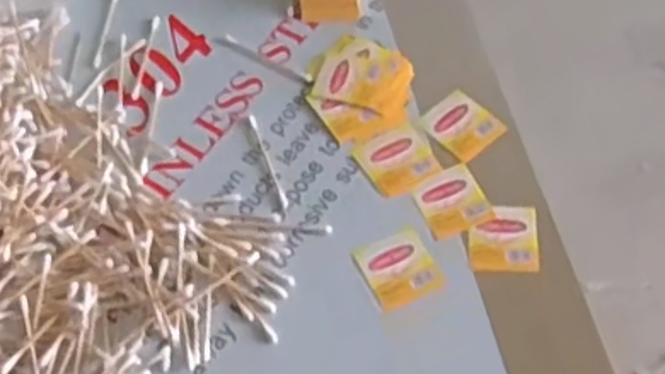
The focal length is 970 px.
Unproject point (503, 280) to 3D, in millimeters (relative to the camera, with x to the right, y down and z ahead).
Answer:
(96, 53, 550)

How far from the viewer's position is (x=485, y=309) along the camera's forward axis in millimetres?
537

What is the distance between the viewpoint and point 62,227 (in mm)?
551

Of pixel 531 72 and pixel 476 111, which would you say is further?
pixel 531 72

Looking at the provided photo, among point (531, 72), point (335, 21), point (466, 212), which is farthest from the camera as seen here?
point (531, 72)

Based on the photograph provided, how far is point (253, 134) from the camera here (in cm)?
60.6

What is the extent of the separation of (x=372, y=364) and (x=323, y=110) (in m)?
0.170

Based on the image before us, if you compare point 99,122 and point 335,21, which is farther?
point 335,21

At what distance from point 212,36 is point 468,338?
0.268 m

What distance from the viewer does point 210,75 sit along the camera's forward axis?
633 mm

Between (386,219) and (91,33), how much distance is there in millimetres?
244

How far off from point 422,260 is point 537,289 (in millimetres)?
66

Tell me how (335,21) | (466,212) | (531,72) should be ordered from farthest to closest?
(531,72), (335,21), (466,212)

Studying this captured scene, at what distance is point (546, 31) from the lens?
1427mm

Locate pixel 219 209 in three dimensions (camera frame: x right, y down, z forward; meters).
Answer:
(-0.067, 0.013, 0.574)

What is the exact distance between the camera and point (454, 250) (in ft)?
1.837

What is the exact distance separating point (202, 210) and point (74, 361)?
0.114 meters

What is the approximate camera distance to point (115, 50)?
64.1 centimetres

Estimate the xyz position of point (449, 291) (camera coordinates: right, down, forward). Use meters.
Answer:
(0.065, 0.058, 0.546)

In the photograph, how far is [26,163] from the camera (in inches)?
22.60

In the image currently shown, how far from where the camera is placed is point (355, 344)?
532 mm

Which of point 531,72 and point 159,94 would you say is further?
point 531,72

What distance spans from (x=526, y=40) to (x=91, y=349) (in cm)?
105.2
